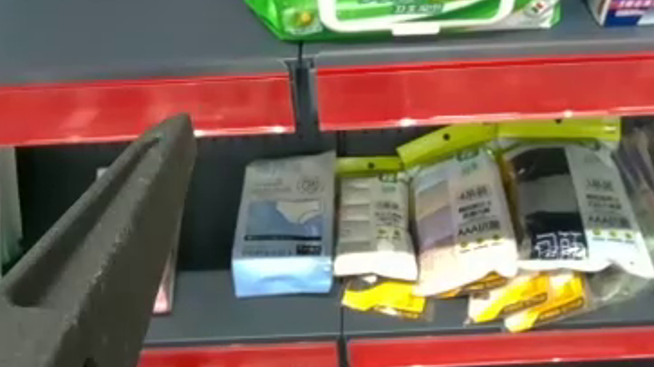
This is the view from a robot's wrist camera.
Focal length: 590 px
> Which is at a greater distance from the camera, pixel (x=286, y=315) or pixel (x=24, y=118)?
pixel (x=286, y=315)
> Which is at a greater distance from the camera, pixel (x=535, y=75) or pixel (x=344, y=141)?
pixel (x=344, y=141)
> Which is at a greater distance from the camera, pixel (x=326, y=149) or pixel (x=589, y=250)?
pixel (x=326, y=149)
> Can you measure pixel (x=24, y=118) to pixel (x=223, y=154) (inches)? Just the number.
16.4
